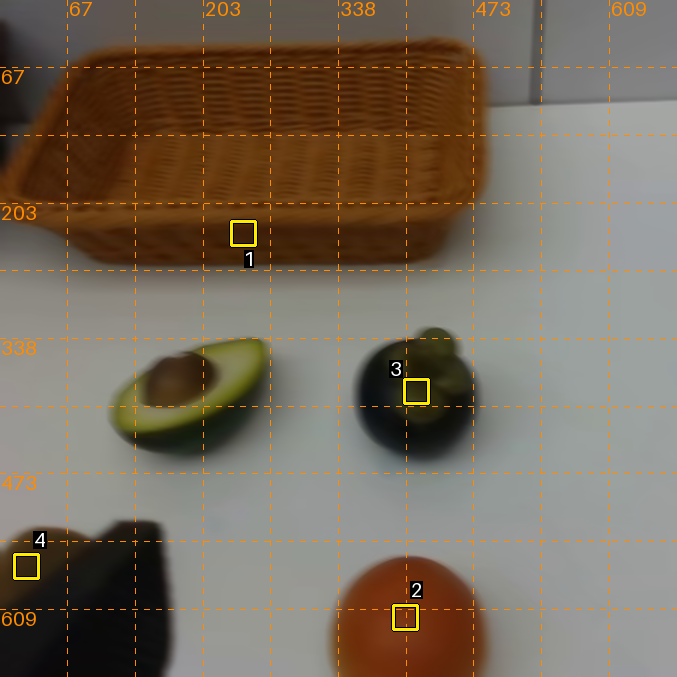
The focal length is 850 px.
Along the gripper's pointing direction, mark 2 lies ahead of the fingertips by 16.8 cm.
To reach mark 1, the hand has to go left.
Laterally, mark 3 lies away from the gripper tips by 0.7 cm to the left.
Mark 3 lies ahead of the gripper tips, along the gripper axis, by 27.4 cm.
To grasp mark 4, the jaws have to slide left.
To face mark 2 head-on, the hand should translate 1.1 cm to the left and 15.2 cm down.
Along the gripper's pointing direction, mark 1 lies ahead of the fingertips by 41.7 cm.
